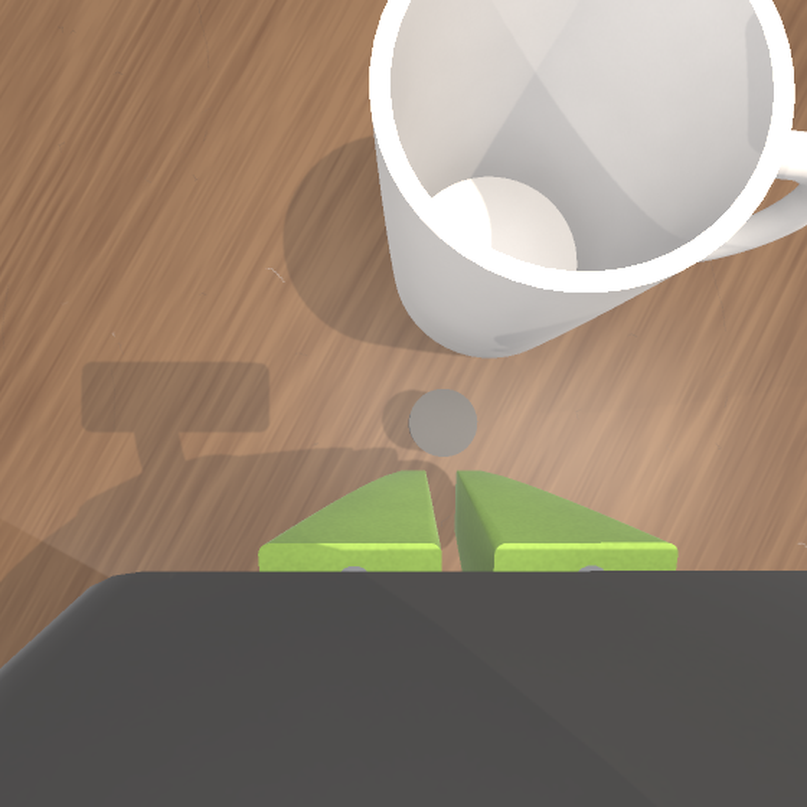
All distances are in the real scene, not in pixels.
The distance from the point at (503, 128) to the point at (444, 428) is 4.1 in.
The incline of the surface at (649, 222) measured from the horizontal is 89°.
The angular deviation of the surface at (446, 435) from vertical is 90°.
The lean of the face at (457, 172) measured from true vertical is 2°.
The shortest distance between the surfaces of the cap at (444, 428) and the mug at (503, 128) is 0.7 in.
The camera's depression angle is 87°.
